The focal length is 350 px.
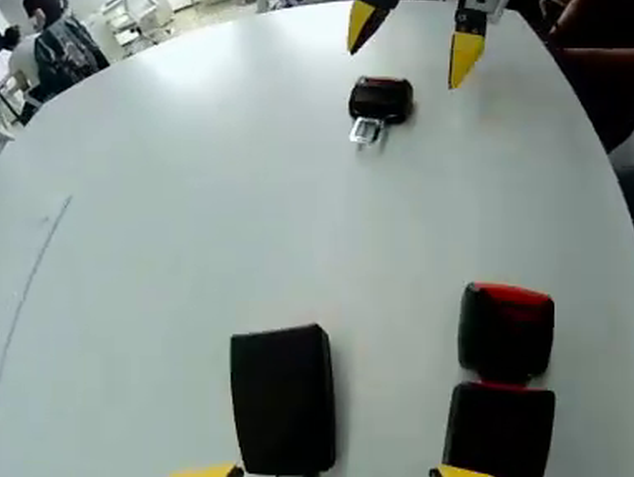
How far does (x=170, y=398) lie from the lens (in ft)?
0.631

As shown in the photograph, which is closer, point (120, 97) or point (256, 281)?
point (256, 281)

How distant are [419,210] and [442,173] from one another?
4.0 cm

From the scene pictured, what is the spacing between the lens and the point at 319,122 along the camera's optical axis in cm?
30.2

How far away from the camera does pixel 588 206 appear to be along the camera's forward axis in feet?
0.687

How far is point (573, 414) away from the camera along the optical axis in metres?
0.140

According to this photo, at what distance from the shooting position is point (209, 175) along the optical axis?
0.292m

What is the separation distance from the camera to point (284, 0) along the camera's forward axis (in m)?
1.791

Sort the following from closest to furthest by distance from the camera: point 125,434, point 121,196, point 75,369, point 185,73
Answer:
1. point 125,434
2. point 75,369
3. point 121,196
4. point 185,73

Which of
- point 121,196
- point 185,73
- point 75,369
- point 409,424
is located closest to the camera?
point 409,424

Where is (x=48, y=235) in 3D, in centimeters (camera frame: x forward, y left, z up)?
(31.7, 30.5, 1.9)

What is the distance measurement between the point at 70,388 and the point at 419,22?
56.3 cm

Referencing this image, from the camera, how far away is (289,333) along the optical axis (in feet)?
0.561

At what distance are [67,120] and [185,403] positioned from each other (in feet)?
1.897

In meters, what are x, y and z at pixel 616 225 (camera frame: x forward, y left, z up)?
(0.197, -0.226, 0.022)

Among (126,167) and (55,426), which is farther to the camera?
(126,167)

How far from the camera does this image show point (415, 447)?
15.2 cm

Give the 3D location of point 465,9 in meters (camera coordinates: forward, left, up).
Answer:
(0.206, -0.105, 0.178)

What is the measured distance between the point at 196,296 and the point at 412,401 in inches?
6.08

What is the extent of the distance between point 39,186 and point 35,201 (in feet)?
0.110

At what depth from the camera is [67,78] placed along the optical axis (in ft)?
5.260

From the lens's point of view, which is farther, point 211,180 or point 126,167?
point 126,167

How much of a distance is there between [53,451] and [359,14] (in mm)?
424
